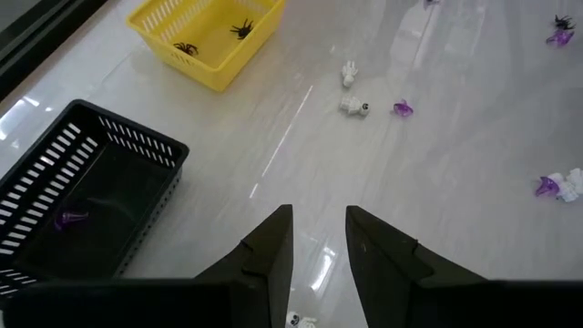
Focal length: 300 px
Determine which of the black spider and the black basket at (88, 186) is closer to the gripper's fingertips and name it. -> the black basket
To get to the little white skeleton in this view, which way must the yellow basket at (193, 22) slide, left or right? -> right
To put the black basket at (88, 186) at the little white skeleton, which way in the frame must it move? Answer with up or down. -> up
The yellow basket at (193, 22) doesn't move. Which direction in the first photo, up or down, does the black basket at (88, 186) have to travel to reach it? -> up
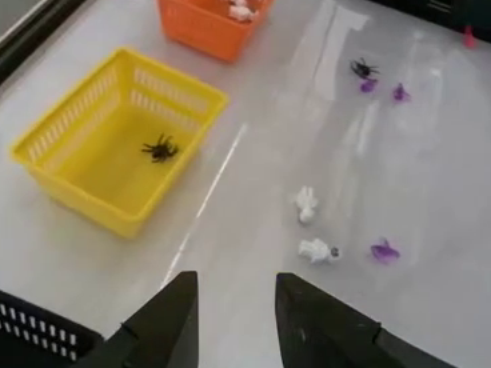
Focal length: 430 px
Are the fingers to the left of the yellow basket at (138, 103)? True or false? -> false
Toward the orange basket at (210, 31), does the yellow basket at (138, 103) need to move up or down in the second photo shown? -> up
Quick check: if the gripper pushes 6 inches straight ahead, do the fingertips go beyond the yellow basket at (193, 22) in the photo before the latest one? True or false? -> false
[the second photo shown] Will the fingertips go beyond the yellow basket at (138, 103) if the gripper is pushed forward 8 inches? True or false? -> false
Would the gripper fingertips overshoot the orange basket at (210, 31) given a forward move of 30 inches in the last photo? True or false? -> true
